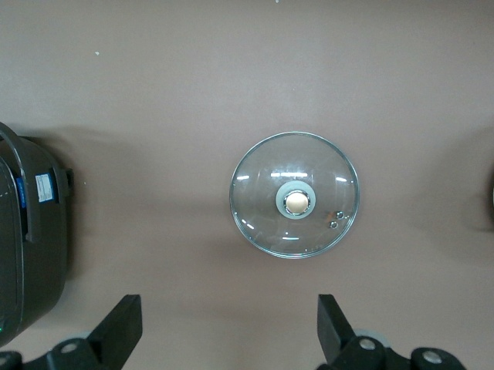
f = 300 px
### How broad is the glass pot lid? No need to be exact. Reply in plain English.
I'd estimate 23 cm.

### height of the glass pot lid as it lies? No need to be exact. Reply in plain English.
It stands 6 cm high.

